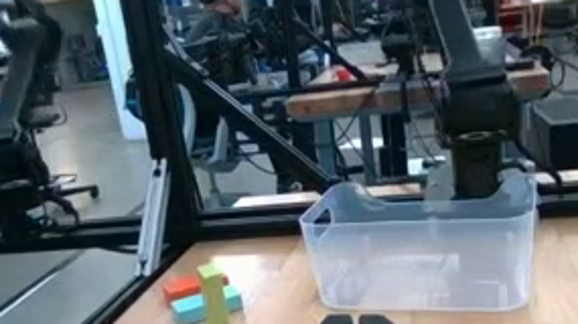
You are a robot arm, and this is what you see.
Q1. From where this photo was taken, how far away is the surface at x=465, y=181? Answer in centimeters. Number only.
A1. 71.1

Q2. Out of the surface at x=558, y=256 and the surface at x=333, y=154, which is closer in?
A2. surface at x=558, y=256

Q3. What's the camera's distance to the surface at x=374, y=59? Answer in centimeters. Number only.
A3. 243.4

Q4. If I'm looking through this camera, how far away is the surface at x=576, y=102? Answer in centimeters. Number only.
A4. 291.3

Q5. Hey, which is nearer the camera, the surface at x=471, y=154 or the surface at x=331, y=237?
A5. surface at x=331, y=237

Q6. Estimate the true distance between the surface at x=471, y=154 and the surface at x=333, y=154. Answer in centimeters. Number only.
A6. 142.1

